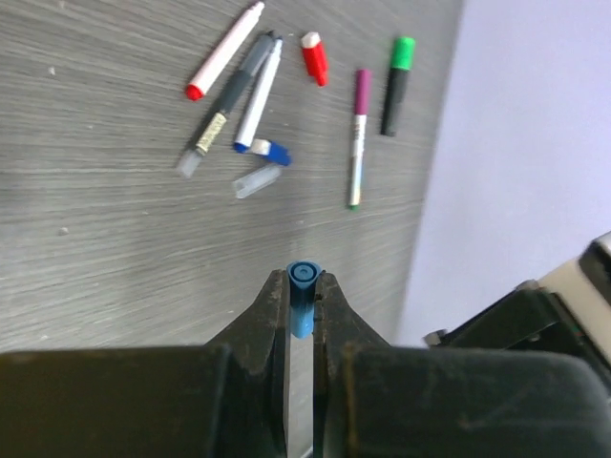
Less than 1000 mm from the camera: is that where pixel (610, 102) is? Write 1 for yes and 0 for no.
1
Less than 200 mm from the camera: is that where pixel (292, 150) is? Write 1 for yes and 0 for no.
0
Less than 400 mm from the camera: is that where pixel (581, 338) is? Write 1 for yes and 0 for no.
1
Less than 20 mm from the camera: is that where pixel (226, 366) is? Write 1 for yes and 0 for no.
0
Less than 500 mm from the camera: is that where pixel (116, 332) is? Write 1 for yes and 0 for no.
1
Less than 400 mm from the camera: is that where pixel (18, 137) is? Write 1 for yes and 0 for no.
1
